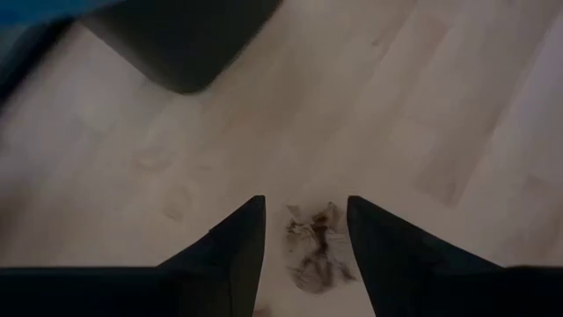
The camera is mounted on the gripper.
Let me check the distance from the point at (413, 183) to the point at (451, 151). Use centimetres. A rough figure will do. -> 5 centimetres
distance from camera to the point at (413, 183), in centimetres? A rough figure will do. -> 27 centimetres
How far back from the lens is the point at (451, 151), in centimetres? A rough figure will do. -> 27 centimetres
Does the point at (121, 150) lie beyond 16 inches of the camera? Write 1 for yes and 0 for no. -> 0
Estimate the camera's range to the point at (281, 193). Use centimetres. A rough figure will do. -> 28 centimetres
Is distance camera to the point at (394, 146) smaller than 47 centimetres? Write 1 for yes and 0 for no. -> 1
